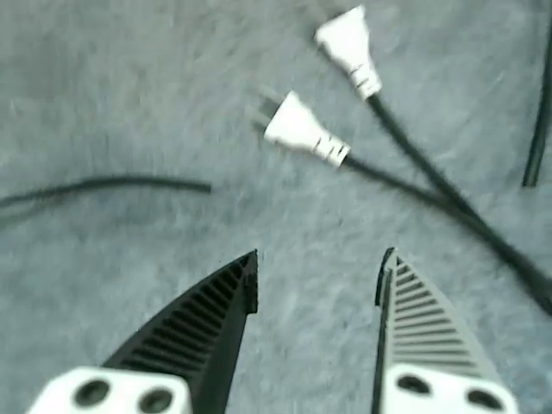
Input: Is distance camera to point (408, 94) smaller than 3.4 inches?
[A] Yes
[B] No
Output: [B]
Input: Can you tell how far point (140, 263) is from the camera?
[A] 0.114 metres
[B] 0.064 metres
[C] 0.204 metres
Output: [C]
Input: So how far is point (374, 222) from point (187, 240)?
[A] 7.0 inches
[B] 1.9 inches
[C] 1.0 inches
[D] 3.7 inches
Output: [D]
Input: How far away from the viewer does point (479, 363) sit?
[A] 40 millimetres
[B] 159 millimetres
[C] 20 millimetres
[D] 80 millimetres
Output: [D]
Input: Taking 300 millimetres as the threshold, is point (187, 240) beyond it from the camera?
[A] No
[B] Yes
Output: [A]
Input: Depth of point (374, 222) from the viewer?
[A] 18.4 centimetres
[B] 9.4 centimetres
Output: [A]
